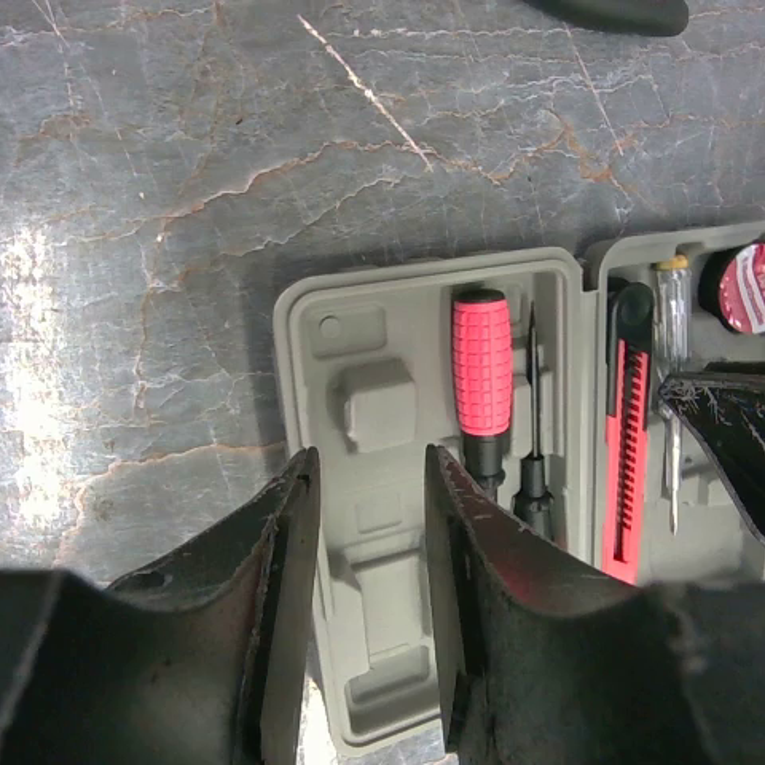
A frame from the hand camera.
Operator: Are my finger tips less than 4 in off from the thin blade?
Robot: No.
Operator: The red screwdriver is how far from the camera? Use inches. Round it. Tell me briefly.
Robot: It's roughly 9 in from the lens.
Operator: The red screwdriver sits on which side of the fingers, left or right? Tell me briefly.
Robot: Right, as far as I can tell.
